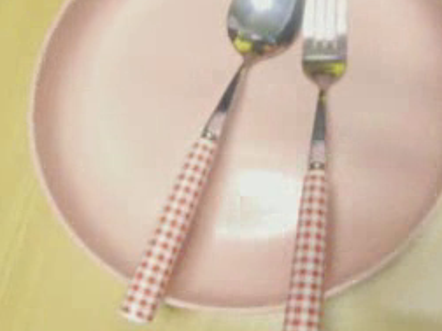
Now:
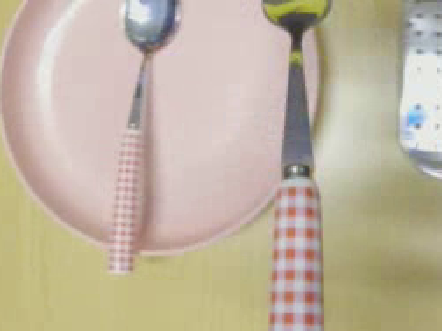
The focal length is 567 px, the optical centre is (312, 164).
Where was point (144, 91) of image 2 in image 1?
[232, 102]
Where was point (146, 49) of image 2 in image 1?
[252, 52]
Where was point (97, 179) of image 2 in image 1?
[137, 190]
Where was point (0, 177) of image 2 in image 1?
out of view
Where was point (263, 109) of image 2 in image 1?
[375, 155]
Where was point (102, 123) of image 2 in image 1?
[164, 123]
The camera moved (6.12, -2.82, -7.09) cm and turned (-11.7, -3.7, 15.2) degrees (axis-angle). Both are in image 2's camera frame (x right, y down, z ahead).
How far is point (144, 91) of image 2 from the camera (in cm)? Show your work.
In image 1: (232, 102)
Lens distortion: too large to triangulate
Estimated depth ~ 31.9 cm
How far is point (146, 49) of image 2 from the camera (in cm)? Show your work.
In image 1: (252, 52)
Lens distortion: too large to triangulate
Estimated depth ~ 31.4 cm
